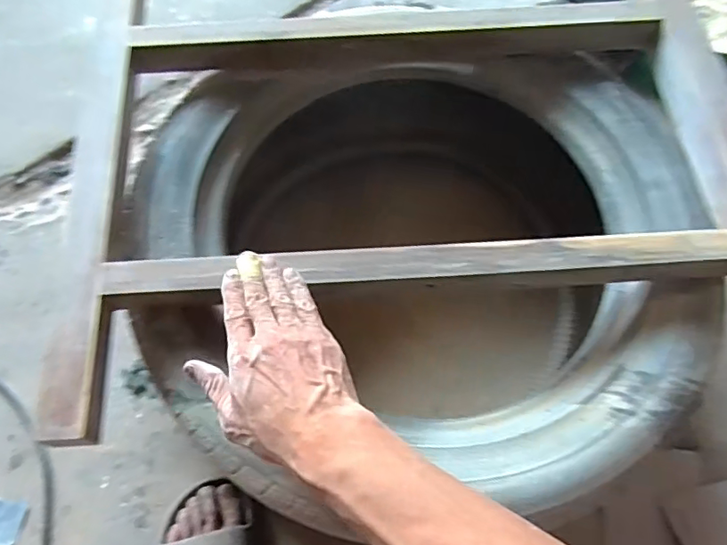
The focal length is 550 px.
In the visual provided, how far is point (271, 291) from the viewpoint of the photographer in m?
0.443

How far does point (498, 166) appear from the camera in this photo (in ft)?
2.747

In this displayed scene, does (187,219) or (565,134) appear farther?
(565,134)

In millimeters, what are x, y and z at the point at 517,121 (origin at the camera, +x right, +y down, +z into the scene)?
(217, -215, 811)

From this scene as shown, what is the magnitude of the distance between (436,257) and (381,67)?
0.289 meters

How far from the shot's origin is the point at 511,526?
27.5 cm

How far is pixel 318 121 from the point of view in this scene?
0.824 meters

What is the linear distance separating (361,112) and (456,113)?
140mm

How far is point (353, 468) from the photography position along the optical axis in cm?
31.6

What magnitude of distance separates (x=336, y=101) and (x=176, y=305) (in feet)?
1.503

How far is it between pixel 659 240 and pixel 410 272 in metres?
0.218

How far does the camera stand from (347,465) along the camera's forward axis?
0.318 metres

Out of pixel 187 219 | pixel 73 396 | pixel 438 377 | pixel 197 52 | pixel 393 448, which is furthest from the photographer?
pixel 438 377

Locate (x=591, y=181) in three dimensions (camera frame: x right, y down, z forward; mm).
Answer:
(240, -97, 611)

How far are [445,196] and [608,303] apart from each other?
14.36 inches

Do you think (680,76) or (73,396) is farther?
(680,76)

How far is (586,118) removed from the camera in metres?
0.623

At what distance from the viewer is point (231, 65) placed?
0.606 meters

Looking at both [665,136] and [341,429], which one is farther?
[665,136]

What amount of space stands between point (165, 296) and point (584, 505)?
0.391 meters

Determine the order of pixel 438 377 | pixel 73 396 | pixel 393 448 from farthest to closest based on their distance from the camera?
pixel 438 377, pixel 73 396, pixel 393 448

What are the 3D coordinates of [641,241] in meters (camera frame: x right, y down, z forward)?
(0.241, -0.027, 0.503)

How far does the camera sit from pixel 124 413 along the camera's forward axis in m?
0.646
